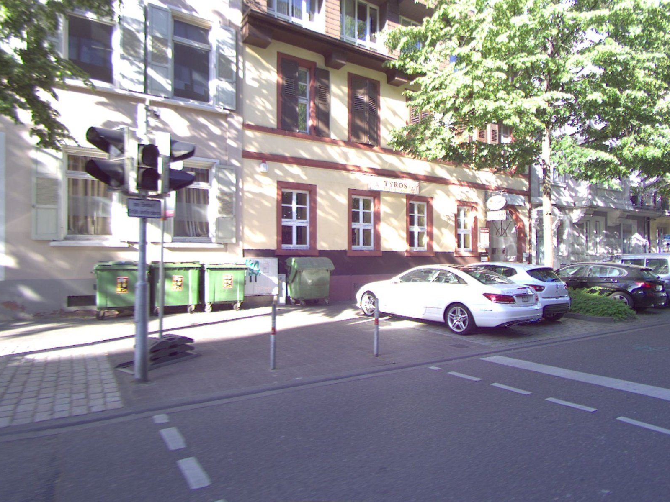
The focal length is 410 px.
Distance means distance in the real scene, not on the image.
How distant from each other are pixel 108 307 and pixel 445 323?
7.88 m

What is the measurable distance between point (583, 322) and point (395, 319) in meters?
4.54

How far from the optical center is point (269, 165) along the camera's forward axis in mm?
12930

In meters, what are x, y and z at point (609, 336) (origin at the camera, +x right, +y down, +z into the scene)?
(5.61, 1.69, 8.64)

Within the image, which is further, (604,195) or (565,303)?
(604,195)

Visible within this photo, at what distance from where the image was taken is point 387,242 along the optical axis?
1556 centimetres

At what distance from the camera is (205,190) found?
40.9 ft

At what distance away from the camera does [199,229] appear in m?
12.2

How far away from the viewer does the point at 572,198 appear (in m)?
22.5

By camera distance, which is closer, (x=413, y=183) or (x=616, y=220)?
(x=413, y=183)

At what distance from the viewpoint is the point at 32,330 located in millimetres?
8353

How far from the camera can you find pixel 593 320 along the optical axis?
34.6 feet

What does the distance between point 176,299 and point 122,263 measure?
5.13 feet

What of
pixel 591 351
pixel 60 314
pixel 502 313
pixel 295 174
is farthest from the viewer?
pixel 295 174

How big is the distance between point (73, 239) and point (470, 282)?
9541 mm

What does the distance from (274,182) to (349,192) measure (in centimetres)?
292

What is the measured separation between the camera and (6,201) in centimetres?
926

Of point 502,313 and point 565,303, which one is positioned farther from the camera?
point 565,303

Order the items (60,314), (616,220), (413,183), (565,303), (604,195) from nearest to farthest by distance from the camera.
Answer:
(60,314) < (565,303) < (413,183) < (604,195) < (616,220)

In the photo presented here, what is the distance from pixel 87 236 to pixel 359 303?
23.8ft

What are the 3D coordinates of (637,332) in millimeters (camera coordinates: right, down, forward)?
(6449, 1674, 9055)

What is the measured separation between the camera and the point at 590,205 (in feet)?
73.3

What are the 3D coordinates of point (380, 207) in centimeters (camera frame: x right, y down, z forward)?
(169, -154, 1544)
